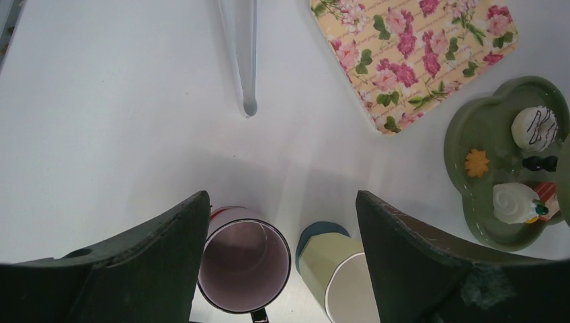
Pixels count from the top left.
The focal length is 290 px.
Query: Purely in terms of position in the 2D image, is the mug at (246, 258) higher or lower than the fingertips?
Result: Lower
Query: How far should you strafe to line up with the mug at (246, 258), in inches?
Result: 1.8 inches to the left
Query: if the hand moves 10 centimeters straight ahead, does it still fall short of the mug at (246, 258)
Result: No
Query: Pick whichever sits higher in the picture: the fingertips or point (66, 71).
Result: Point (66, 71)
